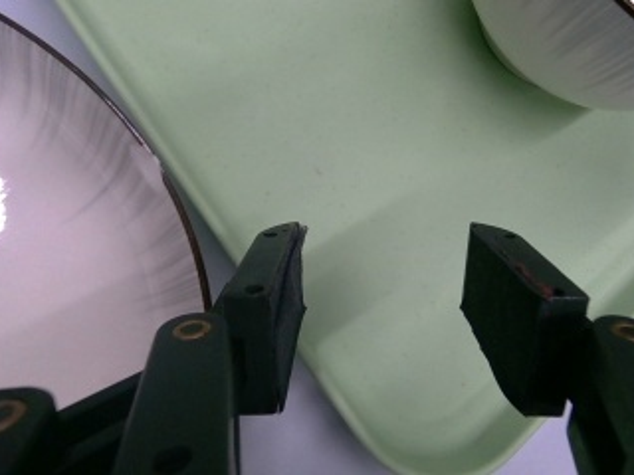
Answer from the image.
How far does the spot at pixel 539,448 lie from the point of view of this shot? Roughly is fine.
0.14 meters
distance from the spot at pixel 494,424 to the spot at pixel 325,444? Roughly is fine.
0.06 meters
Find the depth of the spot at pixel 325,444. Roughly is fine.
0.13 meters
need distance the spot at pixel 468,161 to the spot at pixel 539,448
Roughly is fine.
0.10 meters
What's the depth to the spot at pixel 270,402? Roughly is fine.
0.08 meters
